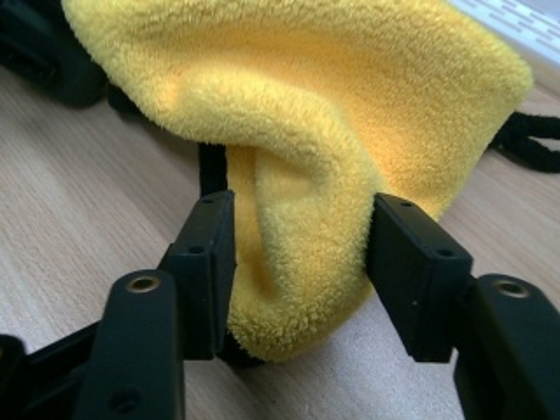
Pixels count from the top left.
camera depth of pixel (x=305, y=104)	3.6 in
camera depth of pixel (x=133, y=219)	5.3 in
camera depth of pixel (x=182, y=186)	5.8 in
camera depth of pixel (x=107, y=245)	5.1 in
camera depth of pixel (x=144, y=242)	5.2 in
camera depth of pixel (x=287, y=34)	3.9 in
